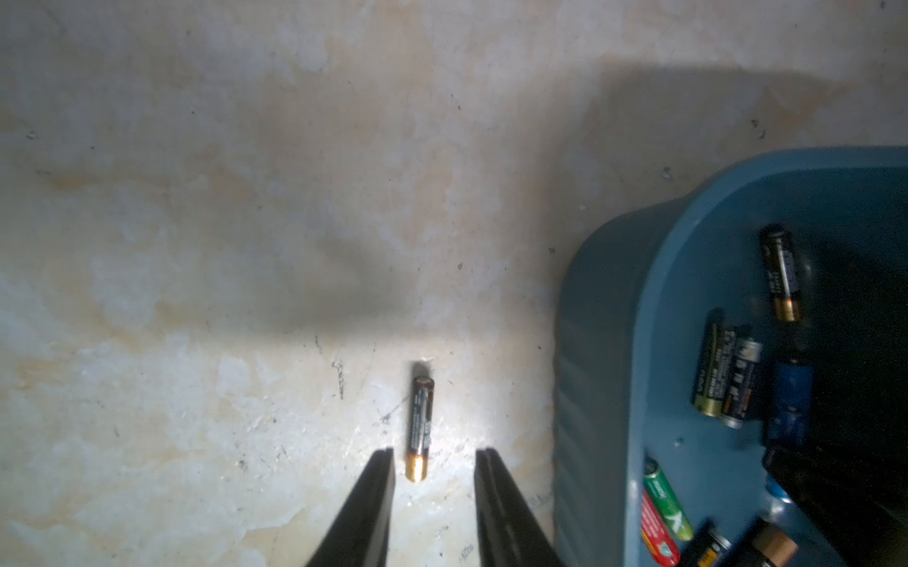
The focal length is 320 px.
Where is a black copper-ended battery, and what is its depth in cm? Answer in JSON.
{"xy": [423, 384], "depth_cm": 13.9}
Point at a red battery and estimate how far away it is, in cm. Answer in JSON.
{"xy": [657, 538], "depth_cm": 15.0}
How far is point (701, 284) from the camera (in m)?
0.159
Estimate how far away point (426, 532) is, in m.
0.155
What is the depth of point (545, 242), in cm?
14.8
